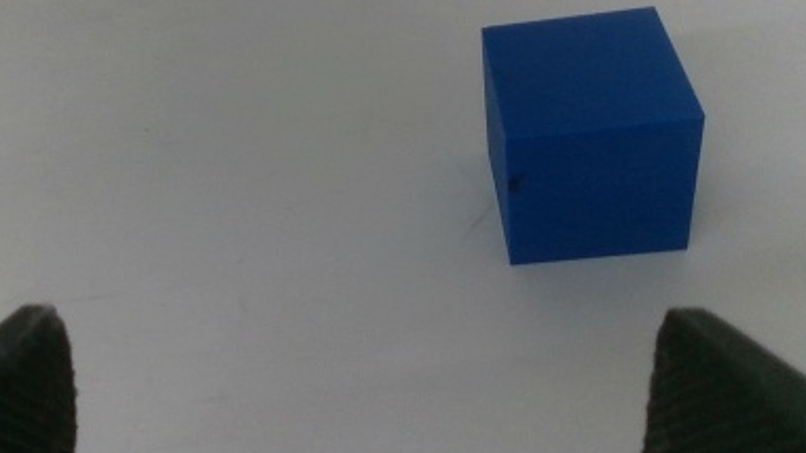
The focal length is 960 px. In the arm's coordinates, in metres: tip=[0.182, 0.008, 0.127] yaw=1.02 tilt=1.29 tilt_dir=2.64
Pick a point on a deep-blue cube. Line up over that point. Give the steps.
Deep-blue cube: at (593, 102)
Spot straight below the gripper: below the image
Offset right in the image ≈ 0.057 m
Offset up in the image ≈ 0.128 m
Image right, in the arm's axes = (cos(yaw), sin(yaw)) = (cos(1.02), sin(1.02)) = (0.523, 0.852)
Image up, in the arm's axes = (-sin(yaw), cos(yaw)) = (-0.852, 0.523)
Move = offset right * image right + offset up * image up = 0.057 * (0.523, 0.852) + 0.128 * (-0.852, 0.523) = (-0.079, 0.116) m
New position = tip + move = (0.182, 0.008) + (-0.079, 0.116) = (0.103, 0.124) m
Length of the move = sqrt((-0.079)^2 + 0.116^2) = 0.140 m
Already lined up (within 0.02 m)? 0.140 >= 0.02, so no
